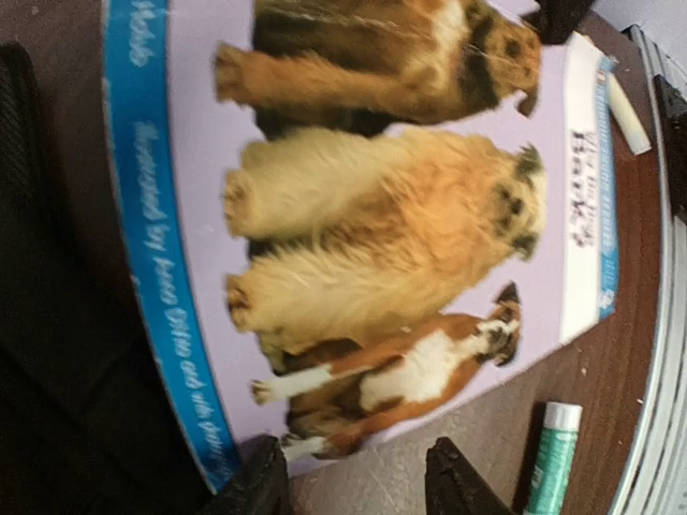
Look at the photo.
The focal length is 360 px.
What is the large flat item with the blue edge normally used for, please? Reading.
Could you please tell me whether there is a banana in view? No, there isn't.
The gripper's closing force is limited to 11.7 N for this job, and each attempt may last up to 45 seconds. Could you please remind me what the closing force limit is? 11.7 N
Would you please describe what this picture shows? A pale purple book with three dogs on it lies on a brown surface beside a green tube with a white cap, with dark fabric at the left and dark gripper tips at the bottom edge.
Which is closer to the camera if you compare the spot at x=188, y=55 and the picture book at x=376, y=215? spot at x=188, y=55
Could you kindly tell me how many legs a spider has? A spider has eight legs.
